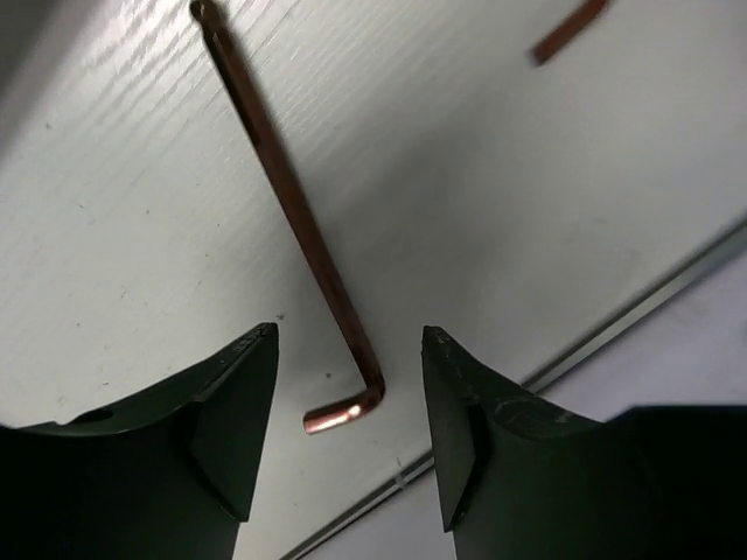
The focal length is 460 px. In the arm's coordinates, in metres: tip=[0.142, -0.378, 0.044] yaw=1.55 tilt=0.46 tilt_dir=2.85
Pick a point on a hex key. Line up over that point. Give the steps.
Hex key: pixel (286, 193)
Where the gripper would land: (341, 298)
Error right in the image ≈ -0.018 m
Error up in the image ≈ 0.042 m
Image right, in the arm's axes = (cos(yaw), sin(yaw)) = (cos(1.55), sin(1.55)) = (0.021, 1.000)
Image up, in the arm's axes = (-sin(yaw), cos(yaw)) = (-1.000, 0.021)
Move = error right × image right + error up × image up = -0.018 × (0.021, 1.000) + 0.042 × (-1.000, 0.021) = (-0.042, -0.017) m
New position = tip + move = (0.142, -0.378) + (-0.042, -0.017) = (0.100, -0.395) m
Distance to move = √((-0.042)² + (-0.017)²) = 0.045 m
Lined up before moving (within 0.02 m)? 0.045 ≥ 0.02, so no
